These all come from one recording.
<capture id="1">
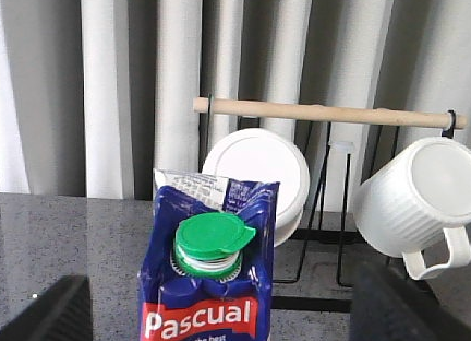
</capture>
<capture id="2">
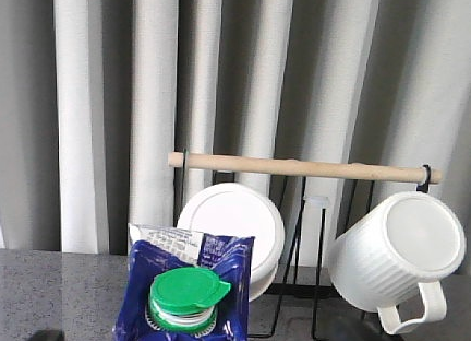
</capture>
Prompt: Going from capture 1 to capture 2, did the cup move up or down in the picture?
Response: down

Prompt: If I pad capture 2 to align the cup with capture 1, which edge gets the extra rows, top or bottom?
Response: bottom

